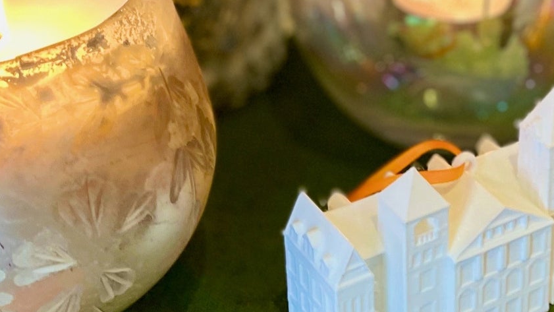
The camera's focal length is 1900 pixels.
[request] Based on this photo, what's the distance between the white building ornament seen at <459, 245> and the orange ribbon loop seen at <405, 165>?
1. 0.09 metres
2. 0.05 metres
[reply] 2. 0.05 metres
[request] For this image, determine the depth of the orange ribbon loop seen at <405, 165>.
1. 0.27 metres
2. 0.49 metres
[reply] 2. 0.49 metres
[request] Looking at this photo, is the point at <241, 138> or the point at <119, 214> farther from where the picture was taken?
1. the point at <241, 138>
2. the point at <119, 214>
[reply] 1. the point at <241, 138>
